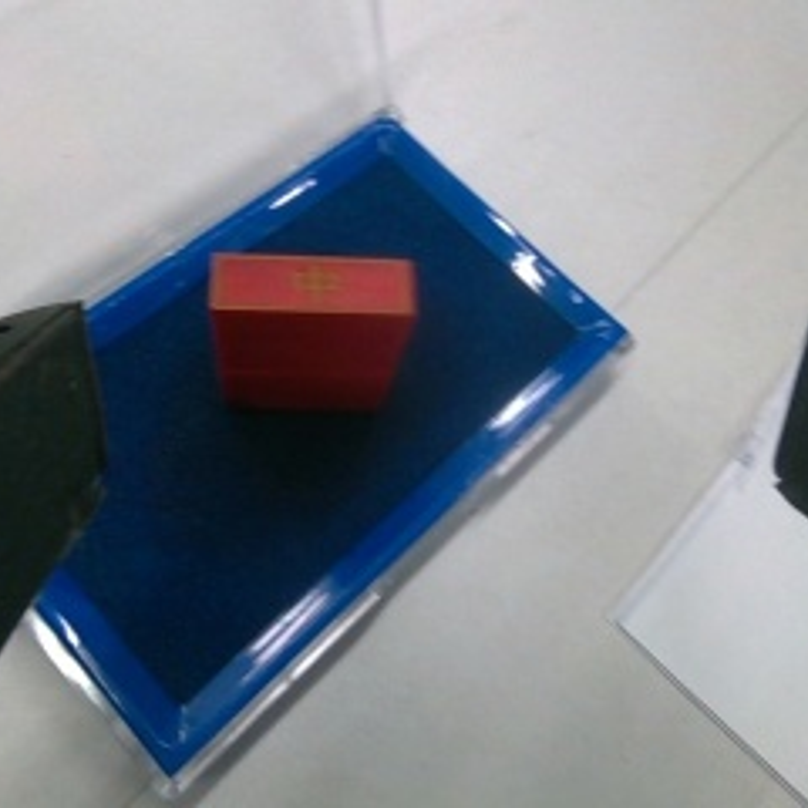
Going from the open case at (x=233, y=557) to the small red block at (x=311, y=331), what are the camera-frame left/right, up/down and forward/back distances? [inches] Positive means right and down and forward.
0.7, -1.6, -0.7

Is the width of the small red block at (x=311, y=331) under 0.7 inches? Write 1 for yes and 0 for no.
0

